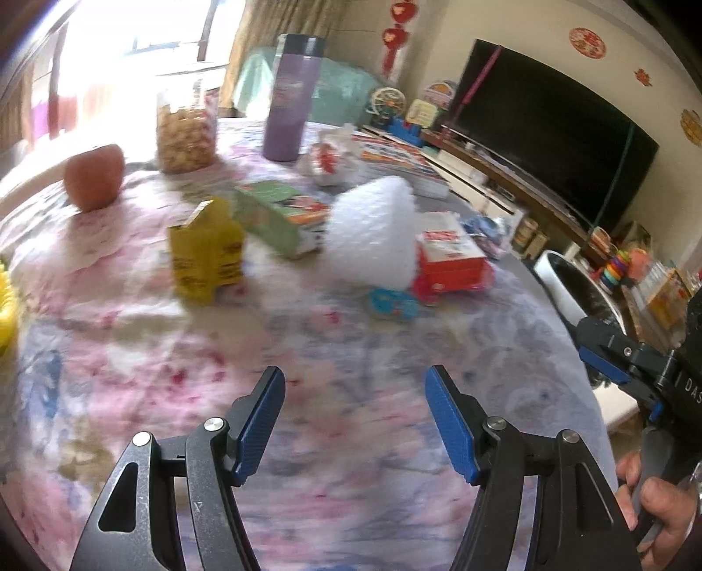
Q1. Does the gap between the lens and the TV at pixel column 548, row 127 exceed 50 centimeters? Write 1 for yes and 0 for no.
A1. 1

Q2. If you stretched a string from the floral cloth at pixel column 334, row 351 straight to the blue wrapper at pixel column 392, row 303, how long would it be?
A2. Measured in 3D, the distance from the floral cloth at pixel column 334, row 351 to the blue wrapper at pixel column 392, row 303 is 5.8 centimeters.

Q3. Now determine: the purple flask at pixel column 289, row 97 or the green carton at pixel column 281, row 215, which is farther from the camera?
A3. Comparing the purple flask at pixel column 289, row 97 with the green carton at pixel column 281, row 215, the object at greater depth is the purple flask.

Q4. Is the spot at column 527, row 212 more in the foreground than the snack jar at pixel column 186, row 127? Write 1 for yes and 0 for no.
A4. 0

